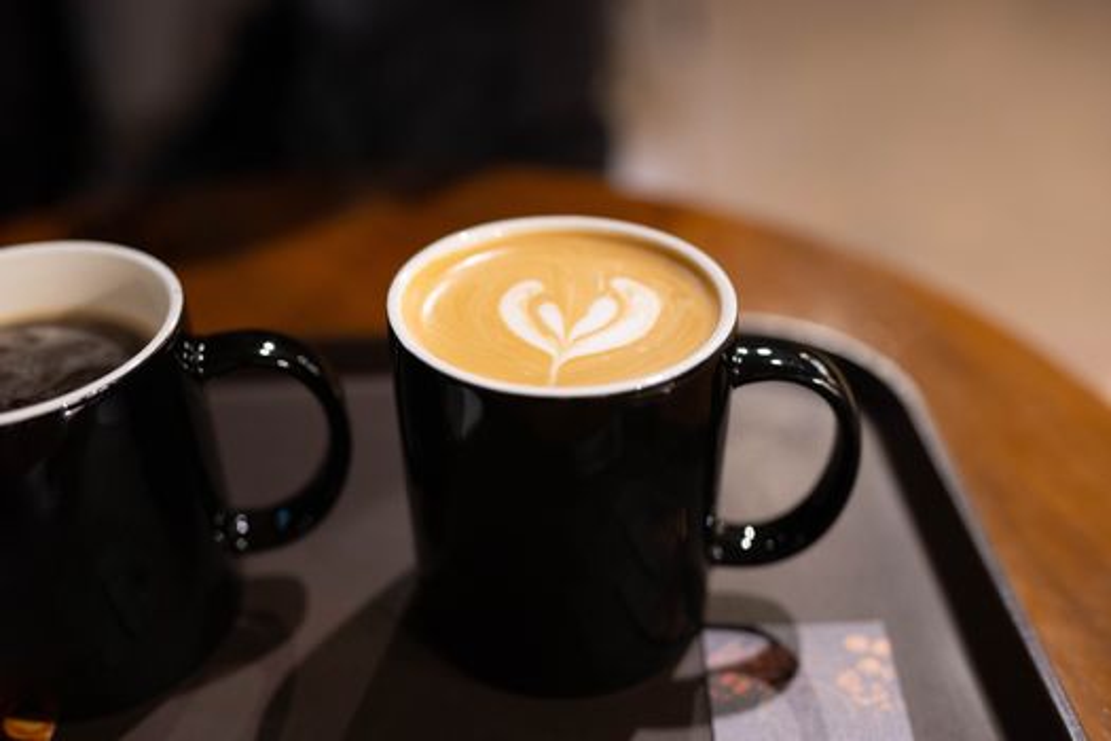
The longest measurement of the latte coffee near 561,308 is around 79 mm.
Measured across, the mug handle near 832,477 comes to 38 mm.
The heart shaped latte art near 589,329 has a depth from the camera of 402 mm.
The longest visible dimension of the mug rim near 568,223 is 88 mm.
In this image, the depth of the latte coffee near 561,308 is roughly 410 mm.
